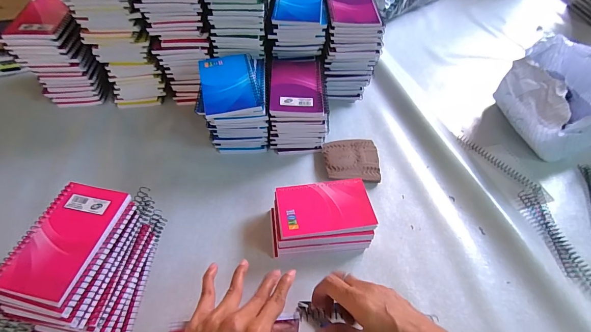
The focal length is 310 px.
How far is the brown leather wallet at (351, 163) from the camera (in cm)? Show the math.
Opposite edges: (324, 160), (379, 160)
True span: about 9.5 cm
Span in the image = 379 - 324 = 55 px
Distance from the camera = focal length * true span / span in the image = 310 * 9.5 / 55 = 53.5 cm
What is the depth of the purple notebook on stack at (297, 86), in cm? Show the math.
Opposite edges: (297, 61), (297, 117)
True span: about 9.2 cm
Span in the image = 117 - 61 = 56 px
Distance from the camera = focal length * true span / span in the image = 310 * 9.2 / 56 = 50.9 cm
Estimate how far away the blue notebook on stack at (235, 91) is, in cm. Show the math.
Opposite edges: (200, 88), (264, 89)
True span: about 9.9 cm
Span in the image = sqrt((264 - 200)^2 + (89 - 88)^2) = 64 px
Distance from the camera = focal length * true span / span in the image = 310 * 9.9 / 64 = 48.0 cm
